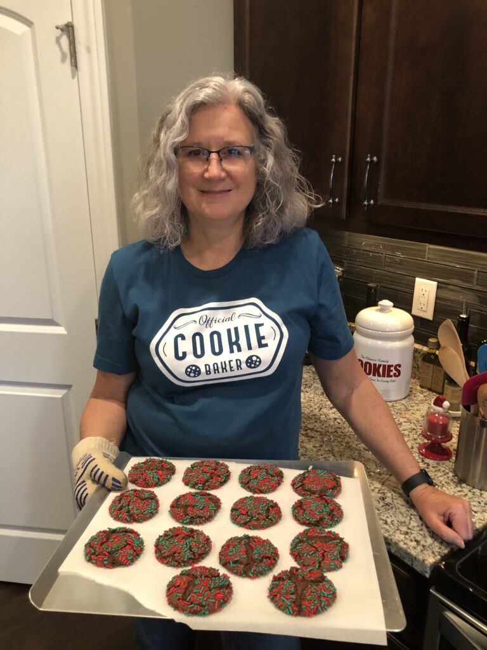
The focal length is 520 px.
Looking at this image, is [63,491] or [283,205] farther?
[63,491]

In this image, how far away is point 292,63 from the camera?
1.50 metres

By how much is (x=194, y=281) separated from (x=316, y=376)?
77 centimetres

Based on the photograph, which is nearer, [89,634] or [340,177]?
[340,177]

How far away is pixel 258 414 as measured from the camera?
1082mm

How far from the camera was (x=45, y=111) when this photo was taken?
62.4 inches

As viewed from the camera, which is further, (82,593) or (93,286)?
(93,286)

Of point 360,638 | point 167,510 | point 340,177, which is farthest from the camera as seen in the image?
point 340,177

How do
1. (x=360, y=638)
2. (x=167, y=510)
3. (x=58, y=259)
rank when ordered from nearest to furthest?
1. (x=360, y=638)
2. (x=167, y=510)
3. (x=58, y=259)

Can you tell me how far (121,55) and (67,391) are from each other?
1.15m

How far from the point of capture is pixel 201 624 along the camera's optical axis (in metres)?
0.77

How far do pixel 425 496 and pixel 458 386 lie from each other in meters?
0.54

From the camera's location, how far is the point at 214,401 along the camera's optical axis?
1.08 metres

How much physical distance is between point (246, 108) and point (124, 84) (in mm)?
790

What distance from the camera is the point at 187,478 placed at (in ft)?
3.51

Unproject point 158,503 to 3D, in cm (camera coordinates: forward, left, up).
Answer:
(103, 17, -36)

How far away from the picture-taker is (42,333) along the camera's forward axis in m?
1.79

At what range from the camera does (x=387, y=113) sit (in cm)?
127

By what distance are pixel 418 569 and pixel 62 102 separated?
156 cm

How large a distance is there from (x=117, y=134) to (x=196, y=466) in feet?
3.77

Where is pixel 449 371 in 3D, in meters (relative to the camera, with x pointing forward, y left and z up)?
(1.38, -0.55, -0.12)

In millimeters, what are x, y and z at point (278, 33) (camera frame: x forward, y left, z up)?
(1508, -103, 851)

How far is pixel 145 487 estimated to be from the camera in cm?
107
